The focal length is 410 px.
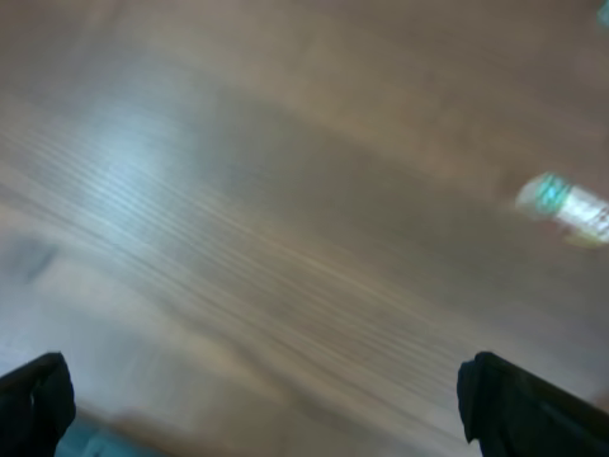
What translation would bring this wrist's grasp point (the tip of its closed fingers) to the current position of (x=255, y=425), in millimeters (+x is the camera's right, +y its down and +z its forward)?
(-37, 145, 276)

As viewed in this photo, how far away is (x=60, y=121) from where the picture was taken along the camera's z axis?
0.398m

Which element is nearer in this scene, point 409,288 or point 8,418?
point 8,418

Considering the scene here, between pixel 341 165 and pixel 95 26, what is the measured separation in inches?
12.03

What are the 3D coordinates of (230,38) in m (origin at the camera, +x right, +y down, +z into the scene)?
(-0.083, -0.210, 0.449)

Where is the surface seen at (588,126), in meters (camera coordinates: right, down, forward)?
(0.326, -0.118, 0.498)

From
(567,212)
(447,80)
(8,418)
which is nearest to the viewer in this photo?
(8,418)

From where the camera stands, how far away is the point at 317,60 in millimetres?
461

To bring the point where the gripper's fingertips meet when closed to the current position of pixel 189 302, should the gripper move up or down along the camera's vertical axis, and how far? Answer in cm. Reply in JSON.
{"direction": "down", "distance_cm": 3.6}

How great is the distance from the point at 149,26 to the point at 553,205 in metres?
0.465

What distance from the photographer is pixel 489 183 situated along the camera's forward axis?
0.461m

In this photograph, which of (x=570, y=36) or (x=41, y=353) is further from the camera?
(x=570, y=36)

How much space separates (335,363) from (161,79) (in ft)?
1.116

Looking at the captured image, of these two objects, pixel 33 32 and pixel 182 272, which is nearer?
pixel 182 272

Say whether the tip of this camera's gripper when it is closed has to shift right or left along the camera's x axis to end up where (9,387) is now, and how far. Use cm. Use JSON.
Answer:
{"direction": "left", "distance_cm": 4.6}

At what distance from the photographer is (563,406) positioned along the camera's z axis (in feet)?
0.234

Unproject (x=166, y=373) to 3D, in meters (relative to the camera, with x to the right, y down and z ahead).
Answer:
(-0.126, 0.133, 0.367)

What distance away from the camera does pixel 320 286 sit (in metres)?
0.407

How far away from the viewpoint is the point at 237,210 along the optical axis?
41.0 cm

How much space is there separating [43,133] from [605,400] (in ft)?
2.039

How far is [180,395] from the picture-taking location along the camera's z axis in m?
0.365

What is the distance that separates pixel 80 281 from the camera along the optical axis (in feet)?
1.215

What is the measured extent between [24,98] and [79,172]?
99 mm

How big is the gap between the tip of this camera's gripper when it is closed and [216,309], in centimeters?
30.4

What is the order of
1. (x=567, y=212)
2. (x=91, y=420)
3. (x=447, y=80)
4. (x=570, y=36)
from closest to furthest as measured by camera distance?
(x=91, y=420)
(x=567, y=212)
(x=447, y=80)
(x=570, y=36)

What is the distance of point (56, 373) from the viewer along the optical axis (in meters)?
0.086

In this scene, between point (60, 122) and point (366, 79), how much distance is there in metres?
0.328
